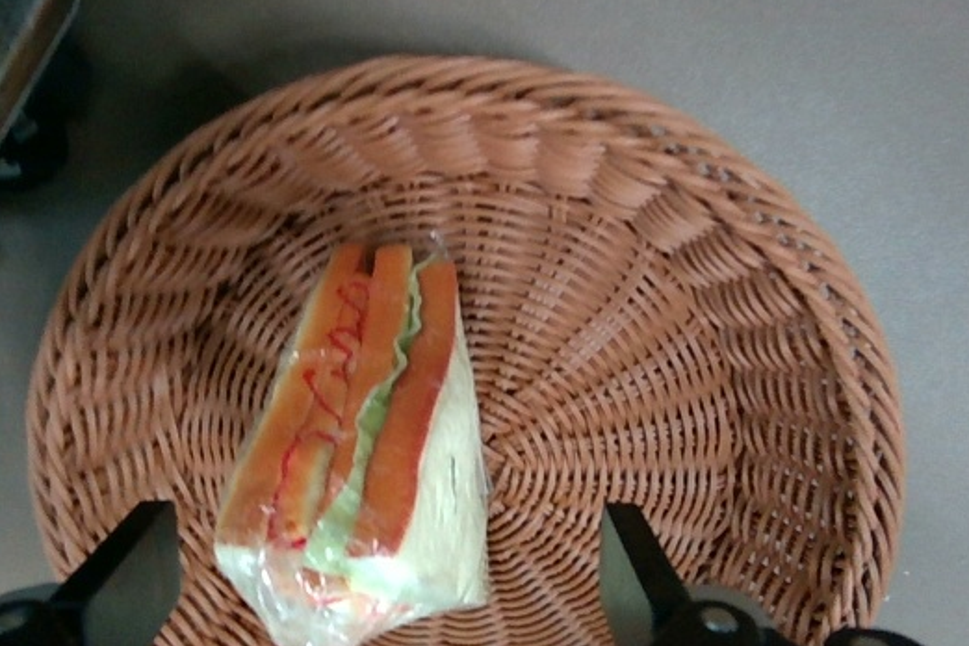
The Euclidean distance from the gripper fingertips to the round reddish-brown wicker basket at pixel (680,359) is 0.14 m.
